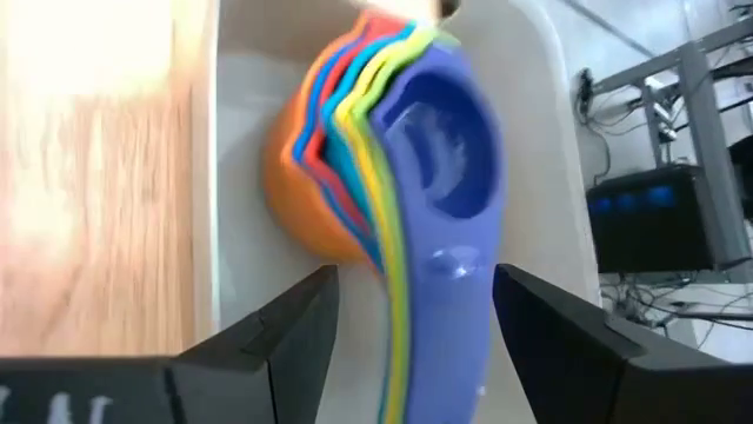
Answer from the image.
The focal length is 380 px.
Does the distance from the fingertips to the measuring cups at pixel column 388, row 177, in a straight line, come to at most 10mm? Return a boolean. false
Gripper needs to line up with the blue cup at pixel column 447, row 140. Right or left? right
